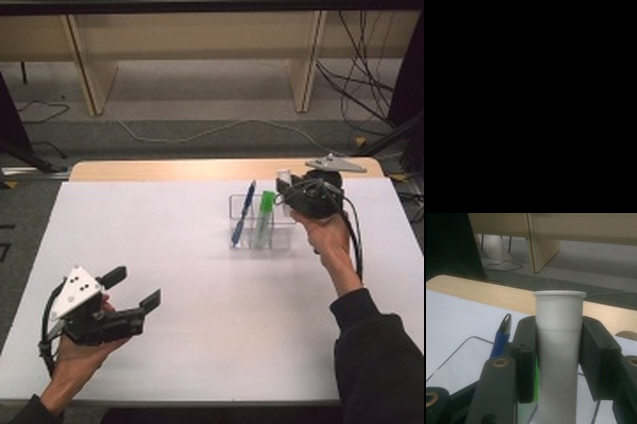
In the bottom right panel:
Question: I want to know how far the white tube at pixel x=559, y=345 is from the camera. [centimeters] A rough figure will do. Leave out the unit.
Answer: 8

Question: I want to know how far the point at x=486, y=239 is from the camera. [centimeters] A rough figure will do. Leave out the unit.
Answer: 274

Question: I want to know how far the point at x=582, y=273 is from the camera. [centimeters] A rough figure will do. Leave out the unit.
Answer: 177

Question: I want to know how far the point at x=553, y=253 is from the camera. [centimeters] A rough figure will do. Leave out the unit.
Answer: 206

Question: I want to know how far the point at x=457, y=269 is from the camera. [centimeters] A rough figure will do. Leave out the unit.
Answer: 134

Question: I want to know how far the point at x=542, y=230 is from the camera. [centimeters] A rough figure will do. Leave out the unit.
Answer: 159

